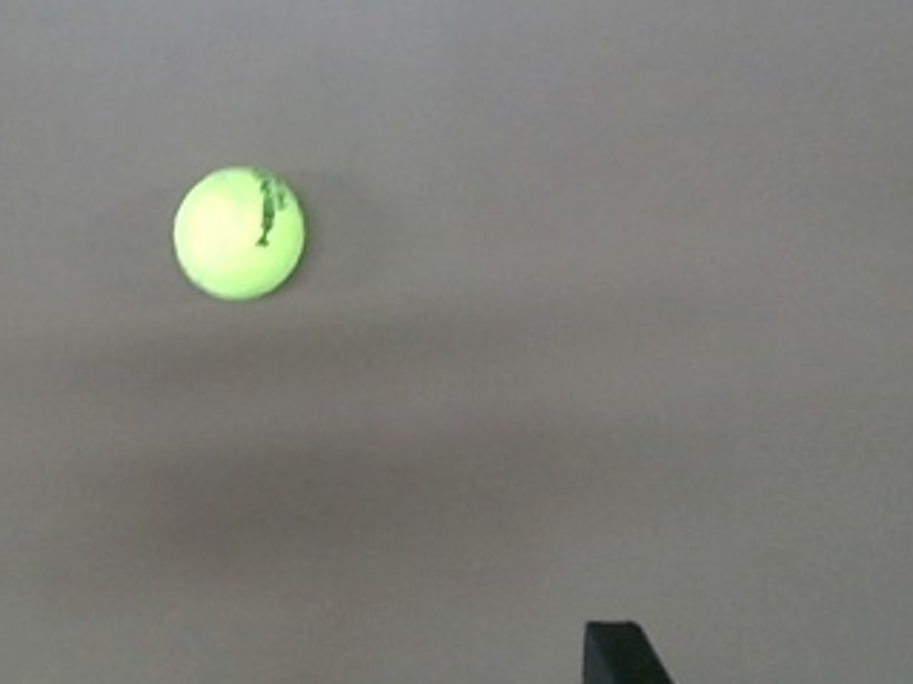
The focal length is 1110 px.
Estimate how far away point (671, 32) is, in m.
0.580
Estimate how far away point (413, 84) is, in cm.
58.7
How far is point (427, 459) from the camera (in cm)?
61.6
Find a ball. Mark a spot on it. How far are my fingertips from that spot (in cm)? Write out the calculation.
Where the fingertips would meet: at (259, 640), depth ≈ 16.4 cm
Ball: at (238, 236), depth ≈ 54.3 cm
Ahead = object depth - fingertip depth = 54.3 - 16.4 = 37.9 cm
Right of the fingertips ≈ -3.4 cm
Down from the fingertips ≈ -5.5 cm
Straight-line distance = √(ahead² + right² + down²) = √(37.9² + (-3.4)² + (-5.5)²) = 38.4 cm
